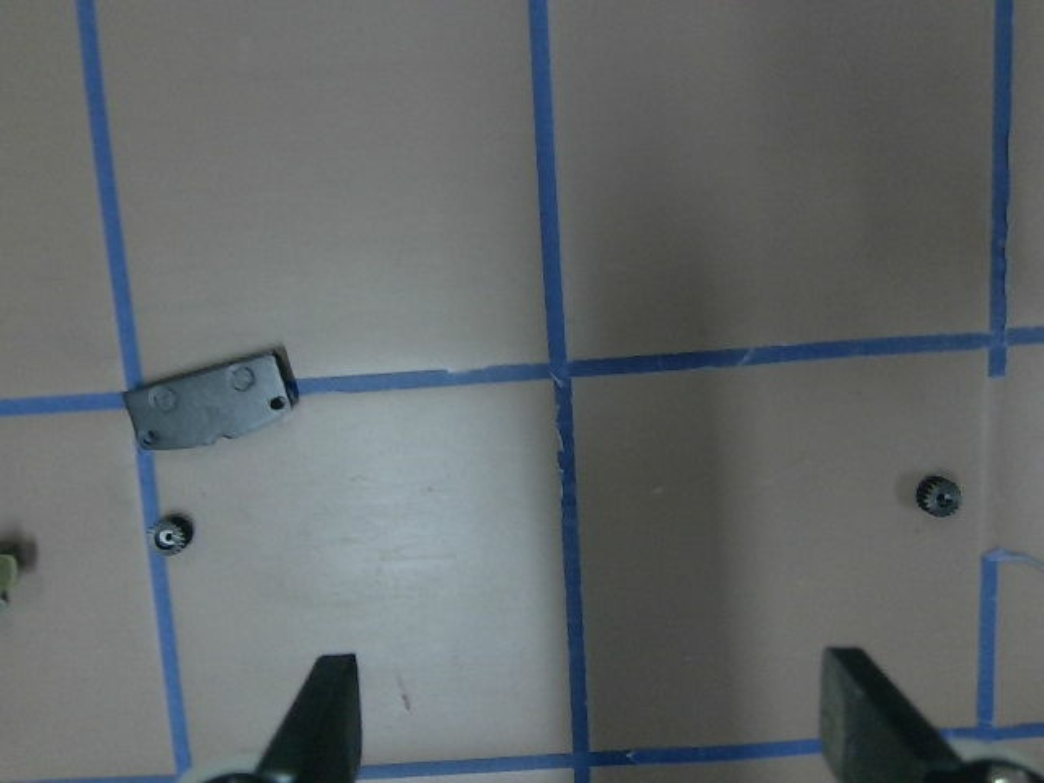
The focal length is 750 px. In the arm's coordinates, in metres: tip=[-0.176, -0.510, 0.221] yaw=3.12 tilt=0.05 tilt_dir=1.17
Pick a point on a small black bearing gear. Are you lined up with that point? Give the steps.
Small black bearing gear: at (937, 493)
Going straight down, the gripper lands at: (558, 442)
Error right in the image ≈ 0.191 m
Error up in the image ≈ -0.027 m
Image right, in the arm's axes = (cos(yaw), sin(yaw)) = (cos(3.12), sin(3.12)) = (-1.000, 0.022)
Image up, in the arm's axes = (-sin(yaw), cos(yaw)) = (-0.022, -1.000)
Move = error right × image right + error up × image up = 0.191 × (-1.000, 0.022) + (-0.027) × (-0.022, -1.000) = (-0.190, 0.031) m
Target = tip + move = (-0.176, -0.510) + (-0.190, 0.031) = (-0.366, -0.479) m
Distance to move = √((-0.190)² + 0.031²) = 0.193 m
Lined up (within 0.02 m)? 0.193 ≥ 0.02, so no
